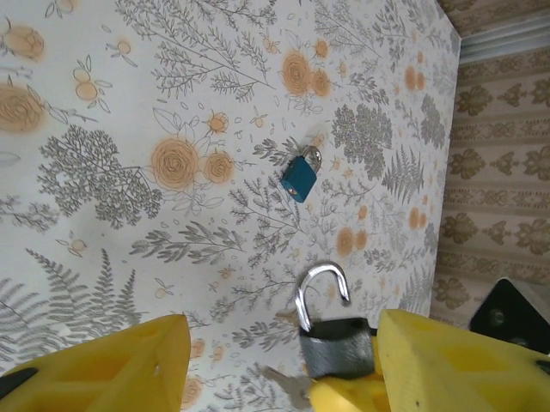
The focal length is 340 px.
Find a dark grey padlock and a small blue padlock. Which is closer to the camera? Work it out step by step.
Dark grey padlock: pixel (337, 345), depth ≈ 14.5 cm
Small blue padlock: pixel (298, 179), depth ≈ 35.3 cm
Depths: 14.5 < 35.3
Answer: dark grey padlock
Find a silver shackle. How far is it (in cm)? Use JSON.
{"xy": [315, 268], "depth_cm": 39.9}
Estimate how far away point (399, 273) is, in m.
0.572
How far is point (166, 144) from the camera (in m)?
0.261
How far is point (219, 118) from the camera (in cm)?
29.3
